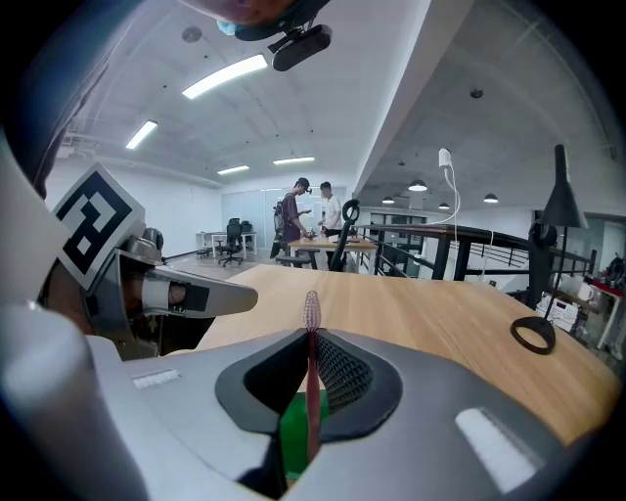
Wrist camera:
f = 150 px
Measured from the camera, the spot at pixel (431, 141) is 2.3m away.
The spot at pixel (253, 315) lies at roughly 0.3m from the camera.
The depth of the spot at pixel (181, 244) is 3.9m.
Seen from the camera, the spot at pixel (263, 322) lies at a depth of 0.3m.
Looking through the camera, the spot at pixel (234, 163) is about 4.6m away.
